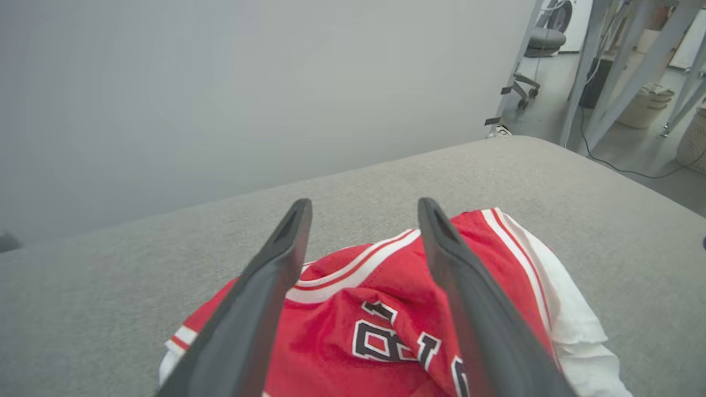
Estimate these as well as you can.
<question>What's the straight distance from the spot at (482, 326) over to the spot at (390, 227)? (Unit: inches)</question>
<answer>9.6 inches</answer>
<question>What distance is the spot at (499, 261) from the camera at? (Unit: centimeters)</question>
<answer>21.2 centimeters</answer>
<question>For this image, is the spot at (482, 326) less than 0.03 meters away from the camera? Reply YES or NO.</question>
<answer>NO</answer>
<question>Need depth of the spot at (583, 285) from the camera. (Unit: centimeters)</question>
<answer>25.8 centimeters</answer>
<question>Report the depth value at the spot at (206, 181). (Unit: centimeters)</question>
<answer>54.8 centimeters</answer>
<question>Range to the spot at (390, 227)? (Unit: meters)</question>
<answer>0.304 meters</answer>
